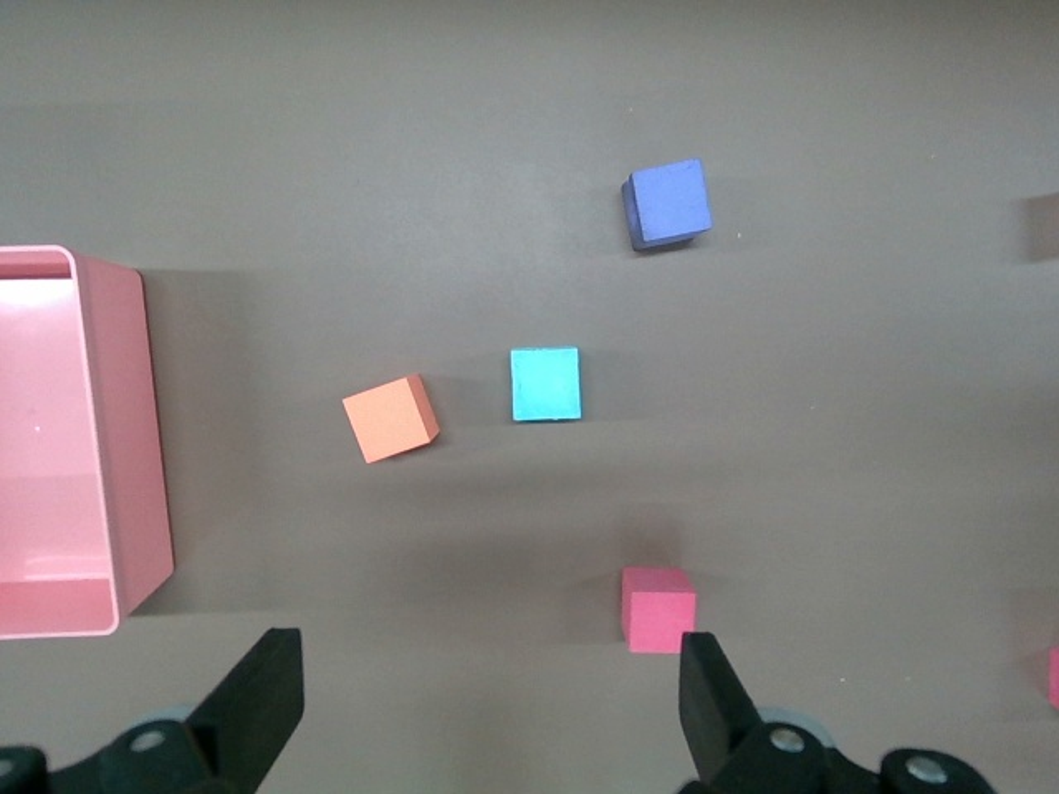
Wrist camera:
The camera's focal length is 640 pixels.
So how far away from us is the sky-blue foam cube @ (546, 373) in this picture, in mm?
Looks like 552 millimetres.

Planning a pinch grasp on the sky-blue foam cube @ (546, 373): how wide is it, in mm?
57 millimetres wide.

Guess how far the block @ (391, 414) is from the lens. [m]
0.553 metres, roughly.

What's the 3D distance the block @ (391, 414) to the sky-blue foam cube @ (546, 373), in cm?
Just about 13.9 centimetres.

